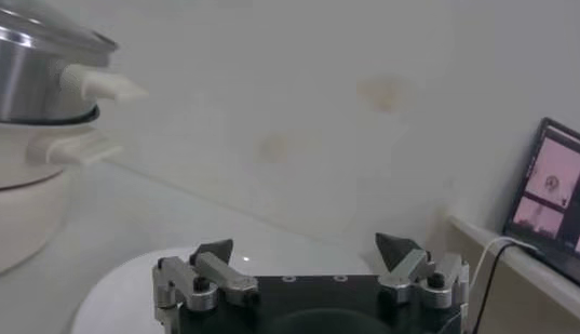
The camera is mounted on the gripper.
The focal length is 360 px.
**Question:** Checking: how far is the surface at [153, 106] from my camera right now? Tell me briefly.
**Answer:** Around 628mm.

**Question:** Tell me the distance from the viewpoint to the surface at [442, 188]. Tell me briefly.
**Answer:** Around 720mm.

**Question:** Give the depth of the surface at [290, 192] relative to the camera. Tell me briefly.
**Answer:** 688mm.

